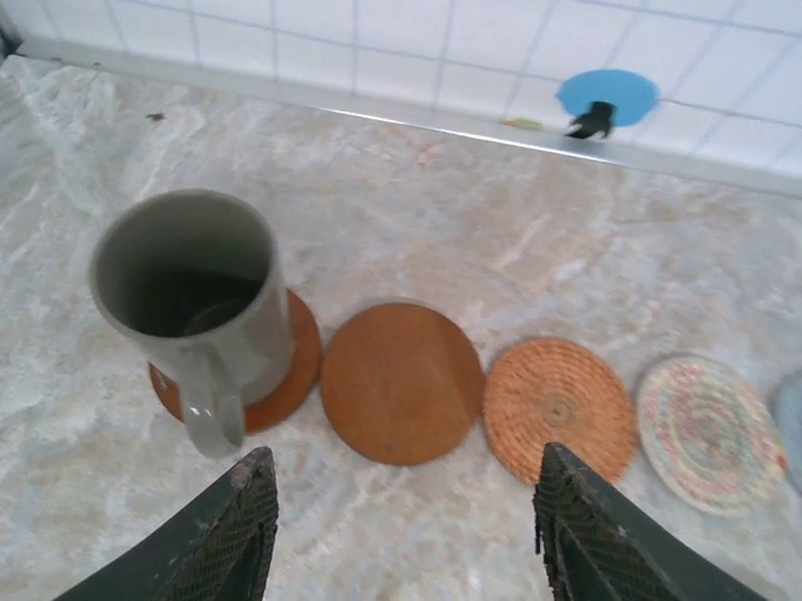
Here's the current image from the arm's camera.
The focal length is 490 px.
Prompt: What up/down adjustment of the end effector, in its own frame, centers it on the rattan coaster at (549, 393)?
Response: Down 13.7 cm

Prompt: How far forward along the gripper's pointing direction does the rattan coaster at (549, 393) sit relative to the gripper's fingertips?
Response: 20.0 cm

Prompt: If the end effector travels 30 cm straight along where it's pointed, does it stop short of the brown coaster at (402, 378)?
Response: No

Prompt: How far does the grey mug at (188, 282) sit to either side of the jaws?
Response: Left 12.5 cm

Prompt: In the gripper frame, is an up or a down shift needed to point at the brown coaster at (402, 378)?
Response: Down

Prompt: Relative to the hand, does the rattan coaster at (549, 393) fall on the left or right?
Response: Right

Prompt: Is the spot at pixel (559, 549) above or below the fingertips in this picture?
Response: Below

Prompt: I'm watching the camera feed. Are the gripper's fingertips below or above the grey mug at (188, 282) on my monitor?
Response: Below

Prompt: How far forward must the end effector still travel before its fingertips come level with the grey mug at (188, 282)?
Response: 18.7 cm

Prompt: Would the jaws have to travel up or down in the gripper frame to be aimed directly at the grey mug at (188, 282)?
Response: Down

